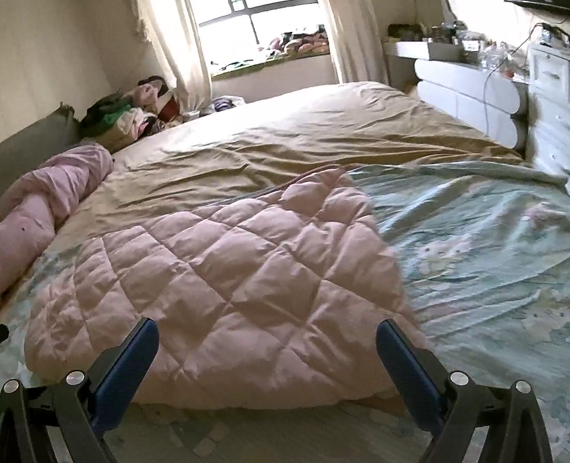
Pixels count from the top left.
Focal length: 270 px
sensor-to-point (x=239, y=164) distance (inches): 27.1
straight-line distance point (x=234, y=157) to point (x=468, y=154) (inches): 24.2
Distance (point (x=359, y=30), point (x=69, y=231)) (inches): 107.1
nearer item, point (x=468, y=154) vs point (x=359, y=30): point (x=468, y=154)
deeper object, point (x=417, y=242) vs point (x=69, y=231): point (x=69, y=231)
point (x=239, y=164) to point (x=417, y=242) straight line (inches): 19.8
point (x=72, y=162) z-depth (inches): 35.3
